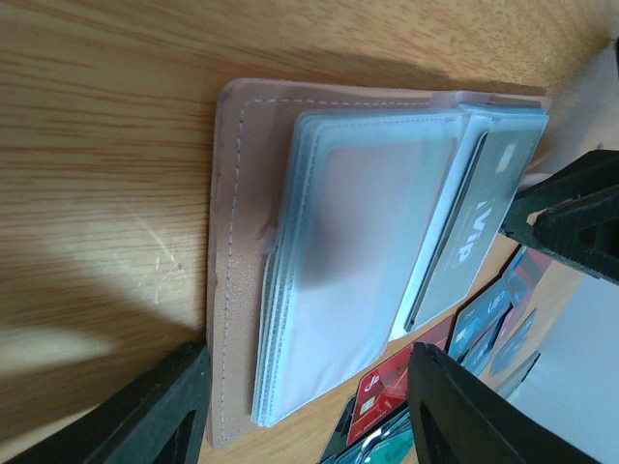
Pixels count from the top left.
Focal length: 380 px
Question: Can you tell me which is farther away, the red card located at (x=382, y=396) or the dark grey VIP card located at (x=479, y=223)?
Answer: The red card

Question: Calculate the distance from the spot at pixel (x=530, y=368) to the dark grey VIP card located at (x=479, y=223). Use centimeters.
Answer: 79.0 centimeters

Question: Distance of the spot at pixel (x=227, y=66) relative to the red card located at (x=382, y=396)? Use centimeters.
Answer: 19.5 centimeters

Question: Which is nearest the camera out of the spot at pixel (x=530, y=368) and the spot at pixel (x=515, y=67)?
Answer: The spot at pixel (x=515, y=67)

